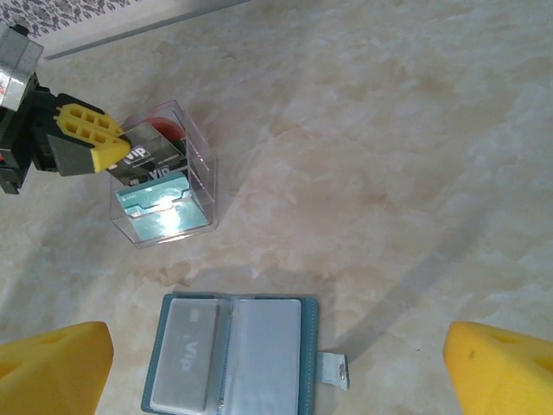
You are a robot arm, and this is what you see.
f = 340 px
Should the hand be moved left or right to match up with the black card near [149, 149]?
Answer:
Left
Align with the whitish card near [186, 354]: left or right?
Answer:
Left
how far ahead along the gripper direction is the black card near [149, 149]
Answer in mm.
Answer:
264 mm
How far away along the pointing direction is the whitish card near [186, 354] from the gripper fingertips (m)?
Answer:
0.146 m
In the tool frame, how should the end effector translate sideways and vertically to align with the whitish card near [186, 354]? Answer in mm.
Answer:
Left: 80 mm, down: 172 mm
